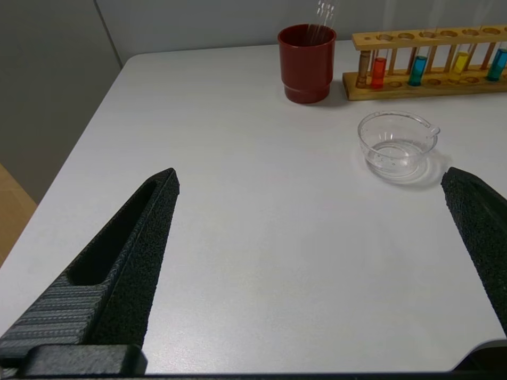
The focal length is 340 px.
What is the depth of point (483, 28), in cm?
46.2
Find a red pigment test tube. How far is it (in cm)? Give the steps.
Pixel: (380, 62)
Edge pixels: (376, 88), (380, 57)
Size in the image = √((380 − 376)² + (88 − 57)²) = 31 px
True size ≈ 4.3 cm
Distance from the camera = focal length × true size / size in the image = 340 × 4.3 / 31 = 47.2 cm
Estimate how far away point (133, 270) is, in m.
0.08
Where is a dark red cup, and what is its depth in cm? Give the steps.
Pixel: (307, 56)
Edge pixels: (306, 24), (306, 102)
Size in the image = 102 − 24 = 78 px
True size ≈ 11.3 cm
Distance from the camera = focal length × true size / size in the image = 340 × 11.3 / 78 = 49.3 cm
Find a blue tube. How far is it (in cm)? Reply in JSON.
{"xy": [498, 64], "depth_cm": 48.1}
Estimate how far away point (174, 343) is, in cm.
27.5
